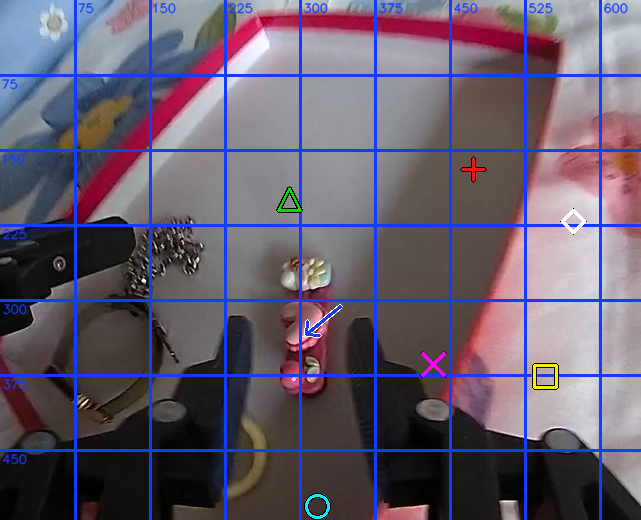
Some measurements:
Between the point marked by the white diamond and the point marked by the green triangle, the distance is 5.3 inches.
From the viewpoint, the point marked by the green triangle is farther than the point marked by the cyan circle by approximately 3.0 inches.
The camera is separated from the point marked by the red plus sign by 7.3 inches.
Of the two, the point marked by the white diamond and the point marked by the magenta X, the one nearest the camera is the point marked by the magenta X.
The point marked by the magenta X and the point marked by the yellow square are 1.6 inches apart.
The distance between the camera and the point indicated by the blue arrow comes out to 6.2 inches.
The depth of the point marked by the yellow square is 5.4 inches.
